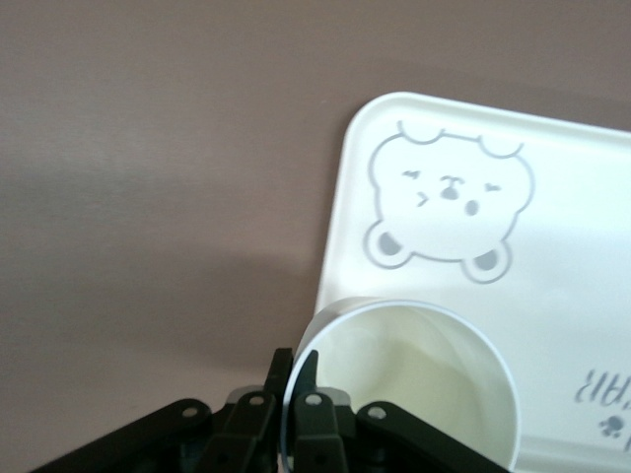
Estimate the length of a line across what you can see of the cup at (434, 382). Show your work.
Physical size ≈ 8.2 cm
Edge pixels: (288, 384), (513, 382)
Size in pixels = √((513 - 288)² + (384 - 382)²) = 225 px
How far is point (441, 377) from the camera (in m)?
0.178
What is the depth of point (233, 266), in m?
0.240
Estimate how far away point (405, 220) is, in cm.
23.5
